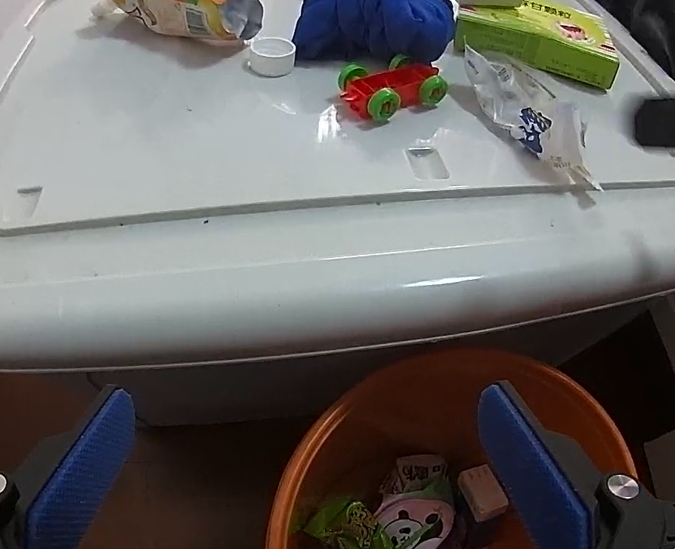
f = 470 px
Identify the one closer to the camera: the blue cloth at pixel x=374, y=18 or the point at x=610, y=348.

The blue cloth at pixel x=374, y=18

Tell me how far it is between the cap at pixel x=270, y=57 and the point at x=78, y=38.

18.6 cm

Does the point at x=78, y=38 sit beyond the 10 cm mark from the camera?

Yep

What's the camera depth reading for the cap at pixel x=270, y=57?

28.3 cm

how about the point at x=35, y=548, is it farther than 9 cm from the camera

Nope

